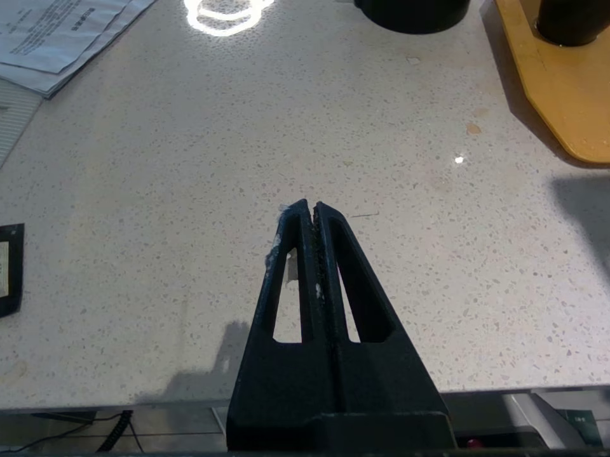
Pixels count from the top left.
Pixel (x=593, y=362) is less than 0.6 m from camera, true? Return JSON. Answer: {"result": true}
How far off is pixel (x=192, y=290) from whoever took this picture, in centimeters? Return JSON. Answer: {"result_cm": 34.7}
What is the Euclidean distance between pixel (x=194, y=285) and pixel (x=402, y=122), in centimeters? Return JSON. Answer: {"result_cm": 27.1}
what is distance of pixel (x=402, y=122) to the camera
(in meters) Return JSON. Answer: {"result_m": 0.441}
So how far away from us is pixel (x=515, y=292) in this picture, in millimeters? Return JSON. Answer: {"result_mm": 352}
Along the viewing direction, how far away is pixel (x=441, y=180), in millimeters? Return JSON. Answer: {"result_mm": 404}
